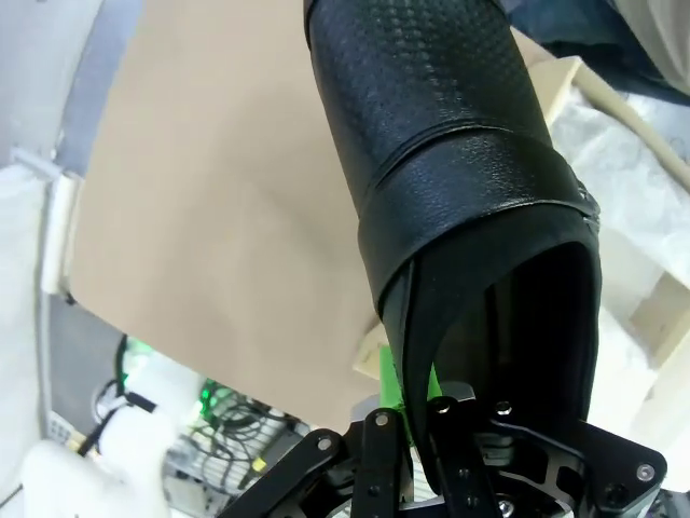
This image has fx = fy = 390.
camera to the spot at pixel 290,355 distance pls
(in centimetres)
About 53.3 cm.

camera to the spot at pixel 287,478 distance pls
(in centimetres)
About 9.0 cm.

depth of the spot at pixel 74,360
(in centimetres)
About 159.8 cm.

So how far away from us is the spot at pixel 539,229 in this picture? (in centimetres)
About 8.4 cm.

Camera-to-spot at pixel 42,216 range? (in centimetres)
About 137.1 cm.

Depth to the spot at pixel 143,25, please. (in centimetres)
About 36.4 cm.

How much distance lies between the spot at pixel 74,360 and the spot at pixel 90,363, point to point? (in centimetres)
About 11.8 cm.

